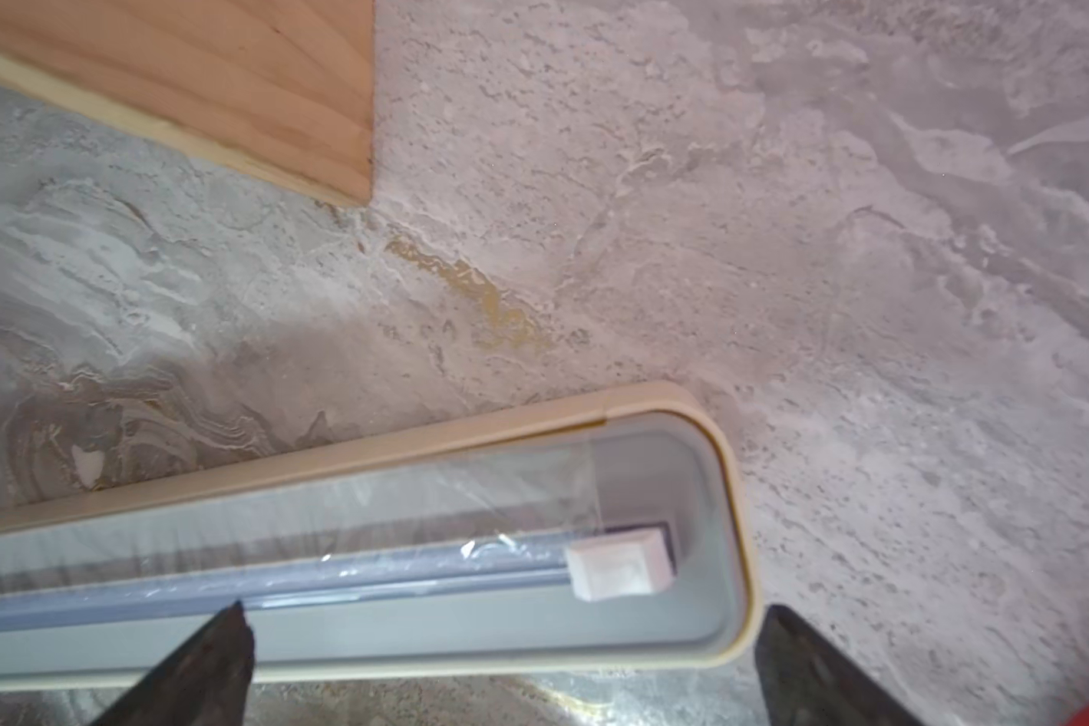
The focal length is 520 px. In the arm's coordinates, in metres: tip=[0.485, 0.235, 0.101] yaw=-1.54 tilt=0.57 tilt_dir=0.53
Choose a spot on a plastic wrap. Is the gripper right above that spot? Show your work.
Plastic wrap: at (458, 523)
Going straight down, the gripper lands at: (532, 582)
Error right in the image ≈ -0.018 m
Error up in the image ≈ 0.012 m
Image right, in the arm's axes = (cos(yaw), sin(yaw)) = (cos(-1.54), sin(-1.54)) = (0.031, -1.000)
Image up, in the arm's axes = (-sin(yaw), cos(yaw)) = (1.000, 0.031)
Move = error right * image right + error up * image up = -0.018 * (0.031, -1.000) + 0.012 * (1.000, 0.031) = (0.011, 0.018) m
Target = tip + move = (0.485, 0.235) + (0.011, 0.018) = (0.496, 0.253) m
Length of the move = sqrt(0.011^2 + 0.018^2) = 0.021 m
Lined up (within 0.02 m)? 0.021 >= 0.02, so no
